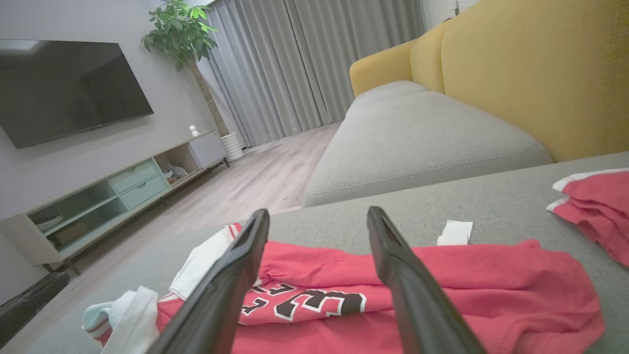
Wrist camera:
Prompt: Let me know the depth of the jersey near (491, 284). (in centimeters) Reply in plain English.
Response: The camera is separated from the jersey near (491, 284) by 17 cm.

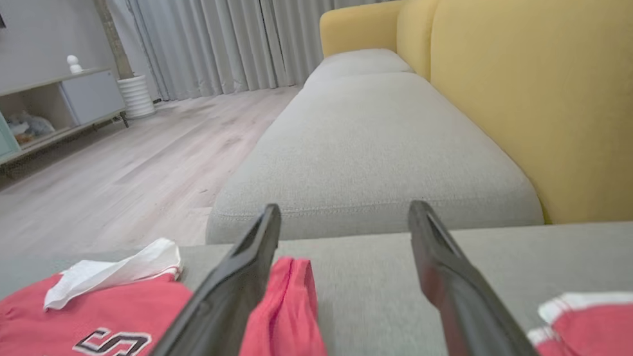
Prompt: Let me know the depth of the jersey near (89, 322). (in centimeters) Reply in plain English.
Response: The camera is separated from the jersey near (89, 322) by 28 cm.

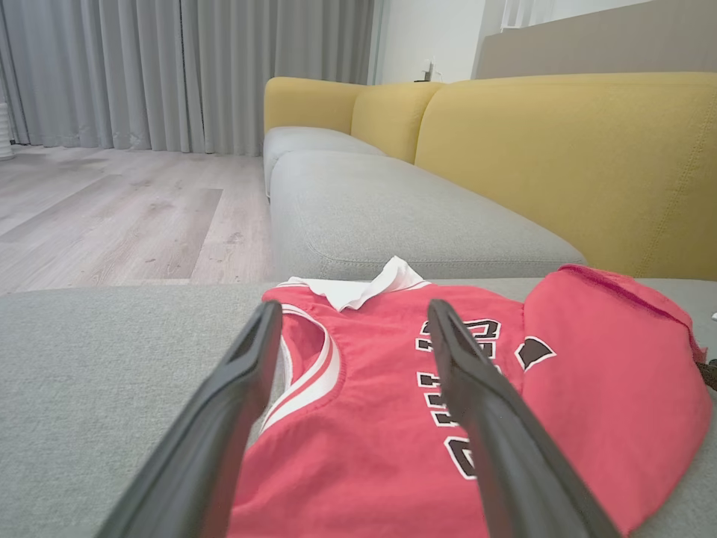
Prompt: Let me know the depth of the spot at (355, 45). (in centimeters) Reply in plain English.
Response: The camera is separated from the spot at (355, 45) by 324 cm.

